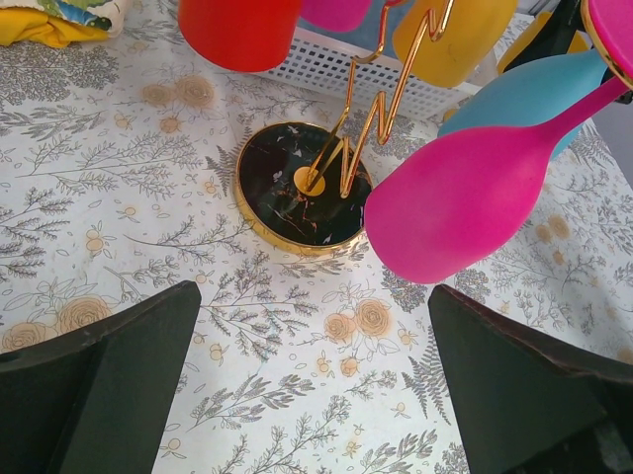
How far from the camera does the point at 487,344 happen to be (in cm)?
9.9

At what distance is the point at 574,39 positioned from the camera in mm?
384

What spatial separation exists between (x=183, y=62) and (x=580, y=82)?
1.266ft

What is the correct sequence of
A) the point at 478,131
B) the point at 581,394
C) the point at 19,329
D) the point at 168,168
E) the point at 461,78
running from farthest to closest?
the point at 168,168 > the point at 461,78 > the point at 19,329 > the point at 478,131 > the point at 581,394

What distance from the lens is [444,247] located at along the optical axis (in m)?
0.218

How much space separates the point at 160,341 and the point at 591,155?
2.610 ft

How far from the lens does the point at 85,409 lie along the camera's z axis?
0.259 feet

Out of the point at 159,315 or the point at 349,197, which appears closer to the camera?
the point at 159,315

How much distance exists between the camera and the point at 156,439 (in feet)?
0.374

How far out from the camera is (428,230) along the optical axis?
0.713 ft

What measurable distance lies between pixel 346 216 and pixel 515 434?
332 millimetres

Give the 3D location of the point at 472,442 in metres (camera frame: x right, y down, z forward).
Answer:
(0.044, 0.058, 0.109)

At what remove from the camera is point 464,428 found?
0.115 m

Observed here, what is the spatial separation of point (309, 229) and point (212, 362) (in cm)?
15.4

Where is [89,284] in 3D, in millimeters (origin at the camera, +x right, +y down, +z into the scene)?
(-190, 35, 315)

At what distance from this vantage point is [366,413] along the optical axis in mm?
359

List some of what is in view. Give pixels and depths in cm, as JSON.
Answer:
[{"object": "rack", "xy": [282, 197], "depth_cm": 39.0}]

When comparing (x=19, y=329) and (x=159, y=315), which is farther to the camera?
(x=19, y=329)
